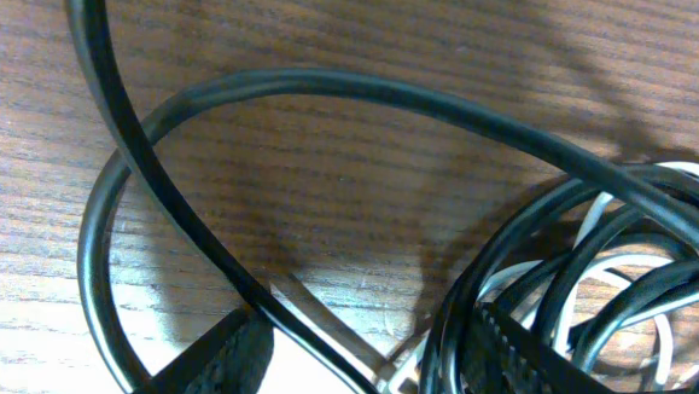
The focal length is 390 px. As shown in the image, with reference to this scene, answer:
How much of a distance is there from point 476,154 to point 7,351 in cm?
11.8

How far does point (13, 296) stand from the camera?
88mm

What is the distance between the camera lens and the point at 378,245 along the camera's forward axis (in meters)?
0.098

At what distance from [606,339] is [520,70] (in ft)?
0.230

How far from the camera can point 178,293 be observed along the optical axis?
9.4 cm

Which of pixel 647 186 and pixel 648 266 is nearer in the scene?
pixel 647 186

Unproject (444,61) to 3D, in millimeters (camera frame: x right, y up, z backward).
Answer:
(22, 31, -89)

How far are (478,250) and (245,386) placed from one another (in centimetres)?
6.6

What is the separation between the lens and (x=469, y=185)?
98mm

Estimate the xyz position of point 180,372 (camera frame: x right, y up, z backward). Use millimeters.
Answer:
(-27, -28, -64)

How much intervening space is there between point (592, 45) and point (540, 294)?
0.063 meters

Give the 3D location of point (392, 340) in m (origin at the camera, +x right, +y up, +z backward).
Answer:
(0.012, -0.039, -0.107)

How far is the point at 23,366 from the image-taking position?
0.303ft

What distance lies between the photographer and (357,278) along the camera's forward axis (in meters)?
0.100

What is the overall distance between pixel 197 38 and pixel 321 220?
0.047m

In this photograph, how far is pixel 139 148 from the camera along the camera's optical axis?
3.15 inches

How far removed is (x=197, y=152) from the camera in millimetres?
86

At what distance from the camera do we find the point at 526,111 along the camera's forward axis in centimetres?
9.5

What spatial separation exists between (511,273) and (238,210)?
0.068m
